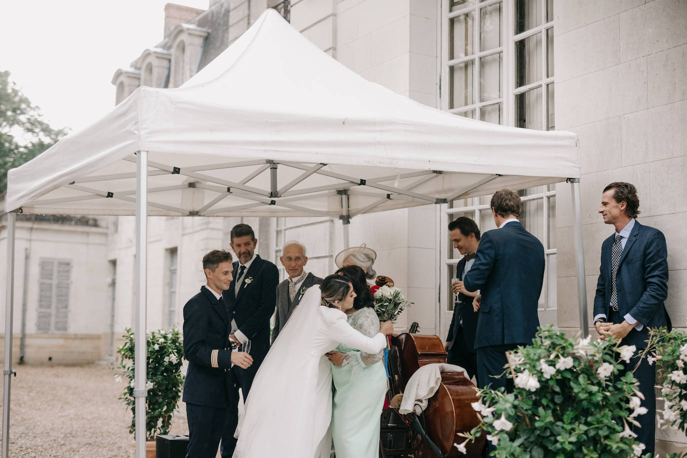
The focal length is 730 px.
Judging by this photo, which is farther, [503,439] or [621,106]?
[621,106]

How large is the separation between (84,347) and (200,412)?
2216cm

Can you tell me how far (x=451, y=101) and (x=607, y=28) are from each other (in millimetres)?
2391

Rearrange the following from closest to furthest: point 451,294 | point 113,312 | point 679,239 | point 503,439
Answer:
point 503,439 → point 679,239 → point 451,294 → point 113,312

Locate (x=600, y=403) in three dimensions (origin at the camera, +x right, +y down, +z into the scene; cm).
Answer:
(116, 79, 332)

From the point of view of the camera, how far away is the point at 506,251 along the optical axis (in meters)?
4.74

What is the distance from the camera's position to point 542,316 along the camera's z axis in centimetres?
628

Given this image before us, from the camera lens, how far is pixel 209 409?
460cm

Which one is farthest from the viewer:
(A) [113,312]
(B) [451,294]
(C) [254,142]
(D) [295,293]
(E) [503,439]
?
(A) [113,312]

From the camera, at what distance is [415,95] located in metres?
7.75

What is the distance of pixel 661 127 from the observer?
507 centimetres

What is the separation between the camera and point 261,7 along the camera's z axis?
475 inches

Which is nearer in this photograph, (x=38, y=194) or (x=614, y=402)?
(x=614, y=402)

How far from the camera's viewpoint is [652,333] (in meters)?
4.16

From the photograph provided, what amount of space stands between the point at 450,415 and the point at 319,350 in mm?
995

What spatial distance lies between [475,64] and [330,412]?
410cm

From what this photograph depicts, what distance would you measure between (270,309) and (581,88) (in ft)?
10.4

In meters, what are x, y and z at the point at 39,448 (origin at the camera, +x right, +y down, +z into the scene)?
(-3.77, 2.72, 9.10)

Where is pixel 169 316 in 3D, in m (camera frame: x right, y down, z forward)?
(-4.22, 2.13, 17.83)

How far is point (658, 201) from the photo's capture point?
16.5 ft

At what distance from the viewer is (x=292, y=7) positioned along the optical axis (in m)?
10.1

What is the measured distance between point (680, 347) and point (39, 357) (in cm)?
2401
